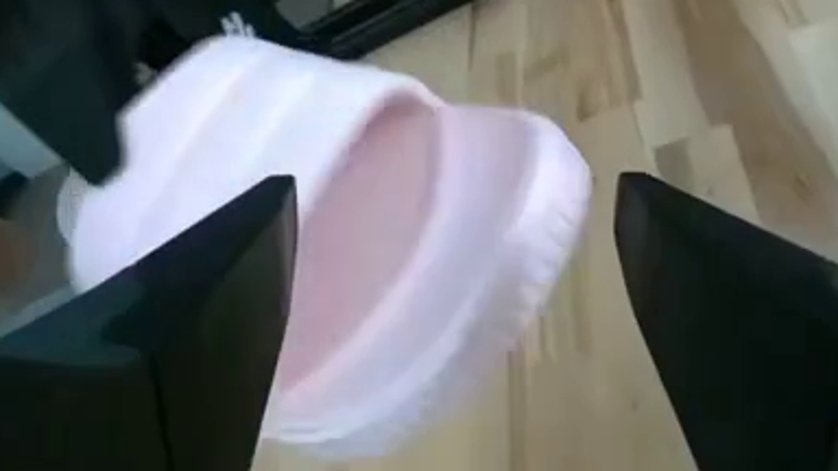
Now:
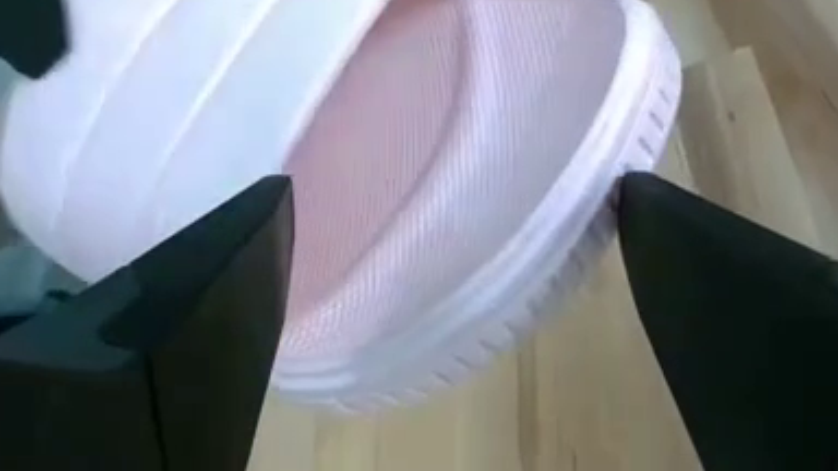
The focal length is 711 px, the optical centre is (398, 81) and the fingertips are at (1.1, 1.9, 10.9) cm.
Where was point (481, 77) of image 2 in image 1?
[448, 174]
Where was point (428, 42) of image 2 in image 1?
[407, 148]
